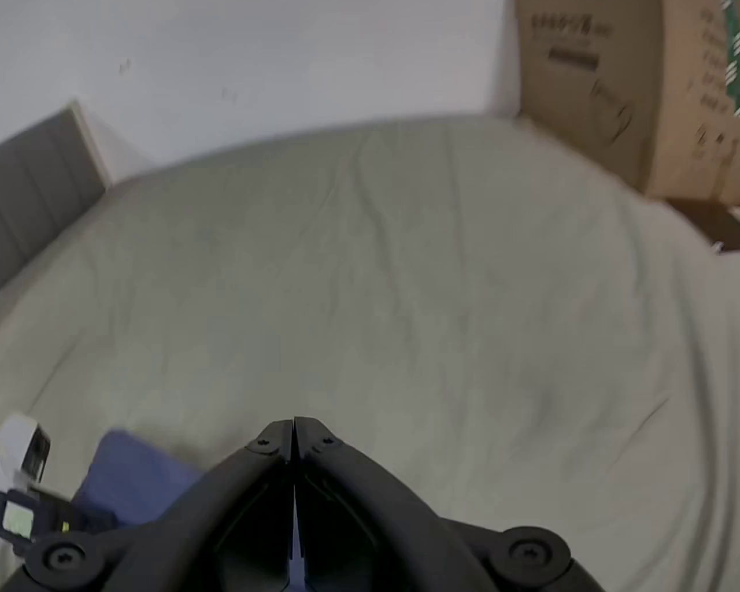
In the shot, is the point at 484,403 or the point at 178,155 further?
the point at 178,155

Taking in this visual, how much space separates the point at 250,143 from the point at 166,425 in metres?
0.954

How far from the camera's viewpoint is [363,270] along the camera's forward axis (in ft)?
1.276

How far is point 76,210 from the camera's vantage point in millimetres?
762

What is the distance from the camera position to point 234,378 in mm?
288

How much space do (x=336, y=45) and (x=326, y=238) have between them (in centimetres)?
71.4

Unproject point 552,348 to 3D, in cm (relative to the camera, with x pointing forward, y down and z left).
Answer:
(28.7, 5.1, -17.6)

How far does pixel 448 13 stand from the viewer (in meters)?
0.711

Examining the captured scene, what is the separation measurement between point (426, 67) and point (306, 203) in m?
0.663

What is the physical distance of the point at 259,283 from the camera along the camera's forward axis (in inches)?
15.33

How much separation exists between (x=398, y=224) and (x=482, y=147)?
37.8cm

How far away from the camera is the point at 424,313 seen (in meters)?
0.333

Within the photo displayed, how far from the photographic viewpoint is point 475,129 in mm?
780

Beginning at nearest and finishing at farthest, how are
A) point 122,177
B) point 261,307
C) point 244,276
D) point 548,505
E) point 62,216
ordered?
point 548,505
point 261,307
point 244,276
point 62,216
point 122,177

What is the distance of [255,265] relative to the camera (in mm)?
417

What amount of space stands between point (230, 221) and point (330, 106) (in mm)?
598

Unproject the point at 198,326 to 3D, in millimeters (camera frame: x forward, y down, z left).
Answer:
(341, 38, 195)

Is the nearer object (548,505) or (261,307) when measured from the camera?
(548,505)

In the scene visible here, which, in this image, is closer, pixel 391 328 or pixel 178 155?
pixel 391 328

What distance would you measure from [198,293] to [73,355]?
0.677 feet

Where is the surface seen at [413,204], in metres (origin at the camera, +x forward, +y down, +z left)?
(0.493, -0.138, -0.070)

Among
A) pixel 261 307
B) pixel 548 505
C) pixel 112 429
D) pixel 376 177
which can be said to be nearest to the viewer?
pixel 548 505

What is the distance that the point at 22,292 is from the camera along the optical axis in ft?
1.464
